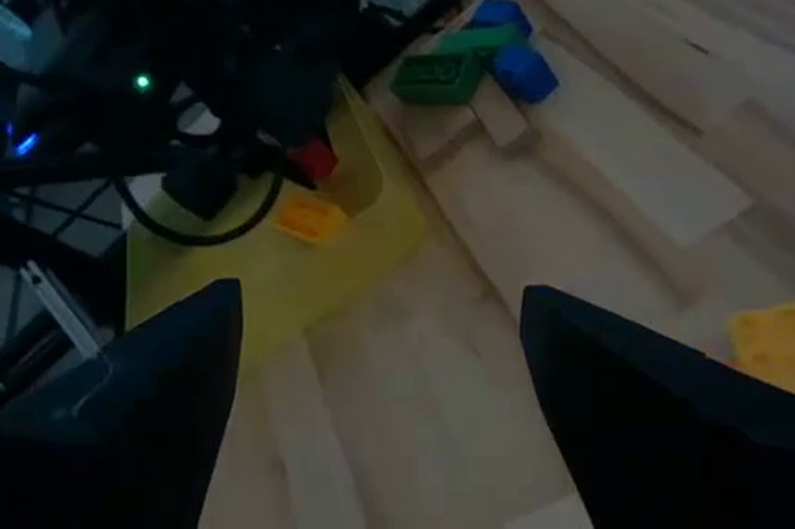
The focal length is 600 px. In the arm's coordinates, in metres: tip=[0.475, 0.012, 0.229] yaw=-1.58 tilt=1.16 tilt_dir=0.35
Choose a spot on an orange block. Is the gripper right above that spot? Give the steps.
Orange block: pixel (786, 357)
Where the gripper would land: (715, 514)
Offset right in the picture ~ 0.051 m
Offset up in the picture ~ 0.049 m
Picture right, in the arm's axes = (cos(yaw), sin(yaw)) = (cos(-1.58), sin(-1.58)) = (-0.009, -1.000)
Picture up, in the arm's axes = (-sin(yaw), cos(yaw)) = (1.000, -0.009)
Move = offset right * picture right + offset up * picture up = 0.051 * (-0.009, -1.000) + 0.049 * (1.000, -0.009) = (0.049, -0.051) m
Goal = tip + move = (0.475, 0.012) + (0.049, -0.051) = (0.524, -0.039) m
Distance to move = sqrt(0.049**2 + (-0.051)**2) = 0.071 m
Lined up (within 0.02 m)? 0.071 >= 0.02, so no
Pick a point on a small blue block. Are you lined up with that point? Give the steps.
Small blue block: pixel (524, 76)
Where the gripper would land: (715, 514)
Offset right in the picture ~ -0.014 m
Offset up in the picture ~ 0.265 m
Picture right, in the arm's axes = (cos(yaw), sin(yaw)) = (cos(-1.58), sin(-1.58)) = (-0.009, -1.000)
Picture up, in the arm's axes = (-sin(yaw), cos(yaw)) = (1.000, -0.009)
Move = offset right * picture right + offset up * picture up = -0.014 * (-0.009, -1.000) + 0.265 * (1.000, -0.009) = (0.265, 0.012) m
Goal = tip + move = (0.475, 0.012) + (0.265, 0.012) = (0.740, 0.024) m
Distance to move = sqrt(0.265**2 + 0.012**2) = 0.265 m
Lined up (within 0.02 m)? 0.265 >= 0.02, so no
